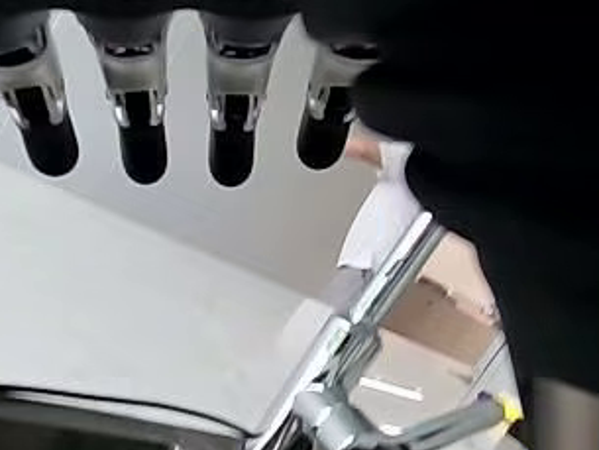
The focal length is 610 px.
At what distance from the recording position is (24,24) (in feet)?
0.315

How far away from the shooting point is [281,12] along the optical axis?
0.105 metres

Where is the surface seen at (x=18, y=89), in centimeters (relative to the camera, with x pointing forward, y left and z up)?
(14.7, 7.0, 3.4)

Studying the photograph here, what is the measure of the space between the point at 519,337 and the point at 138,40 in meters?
0.105

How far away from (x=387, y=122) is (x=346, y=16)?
15mm

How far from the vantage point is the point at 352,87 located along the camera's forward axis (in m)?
0.073

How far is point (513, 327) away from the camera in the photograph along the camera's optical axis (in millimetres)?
95

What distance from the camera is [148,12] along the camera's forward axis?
0.083m

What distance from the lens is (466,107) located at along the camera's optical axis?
6.3 centimetres

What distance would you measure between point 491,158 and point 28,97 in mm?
128

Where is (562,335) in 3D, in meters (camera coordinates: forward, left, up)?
(0.090, -0.036, -0.015)

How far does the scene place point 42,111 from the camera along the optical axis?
6.59 inches

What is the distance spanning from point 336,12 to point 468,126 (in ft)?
0.058

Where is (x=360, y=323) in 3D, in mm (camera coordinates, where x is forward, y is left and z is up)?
(473, -45, -75)

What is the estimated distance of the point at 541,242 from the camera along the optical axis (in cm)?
7.2

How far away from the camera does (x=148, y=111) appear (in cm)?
19.5
